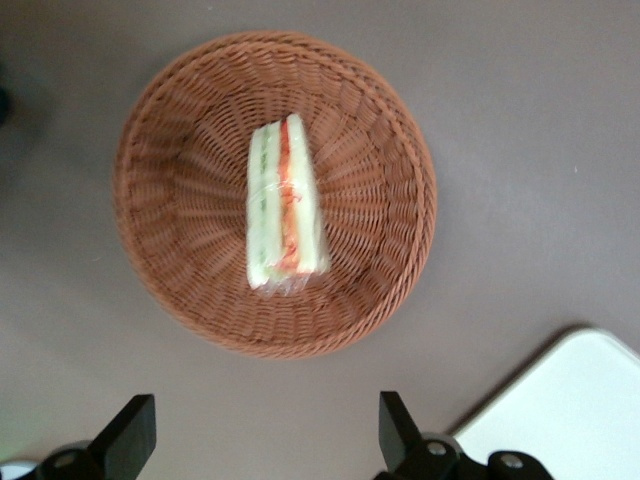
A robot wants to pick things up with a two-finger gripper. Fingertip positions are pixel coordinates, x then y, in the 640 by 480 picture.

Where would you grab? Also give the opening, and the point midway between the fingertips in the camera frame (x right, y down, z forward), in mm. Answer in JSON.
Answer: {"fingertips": [[244, 243], [327, 221]], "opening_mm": 70, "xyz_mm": [-30, -9, 305]}

